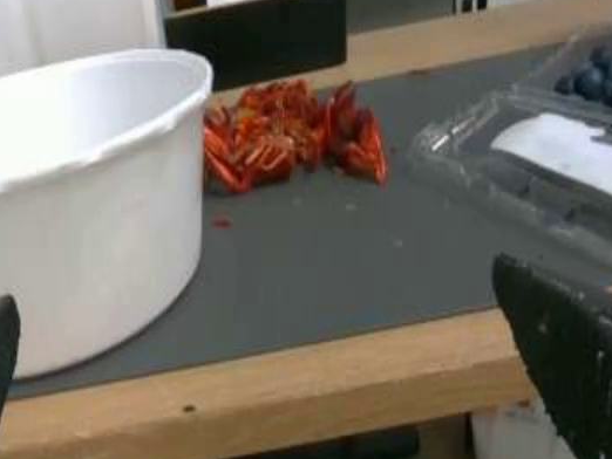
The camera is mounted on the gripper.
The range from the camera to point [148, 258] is 29.5 centimetres.
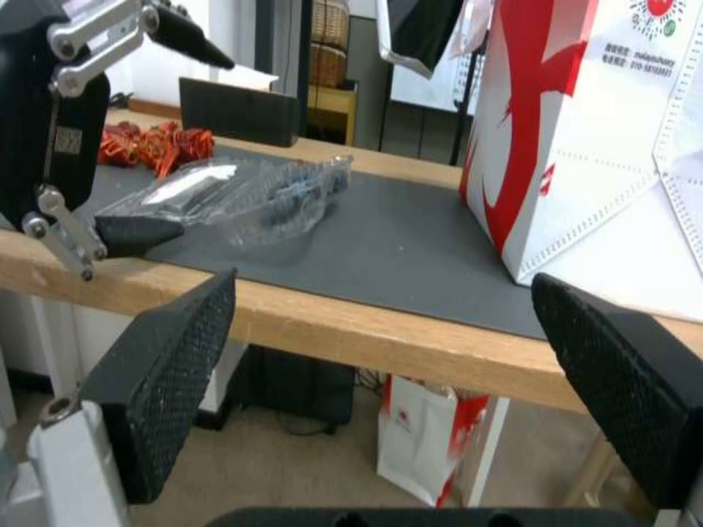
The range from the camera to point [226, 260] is 29.9 centimetres.
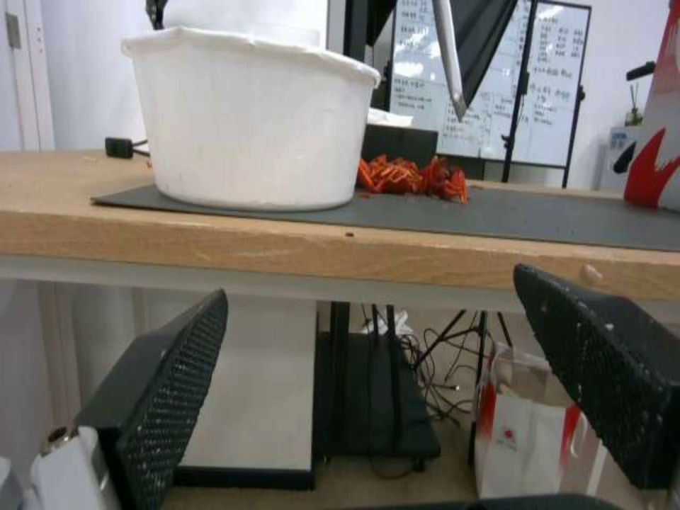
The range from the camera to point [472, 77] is 114.4 centimetres.
